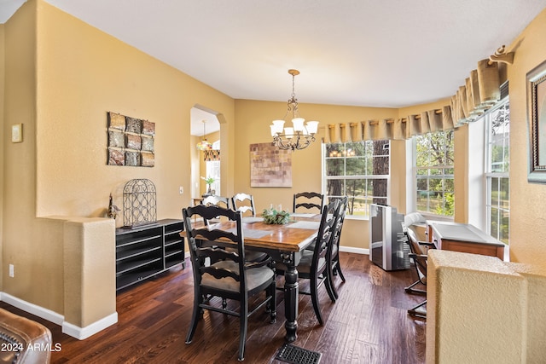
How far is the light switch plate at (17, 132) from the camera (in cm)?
246.7
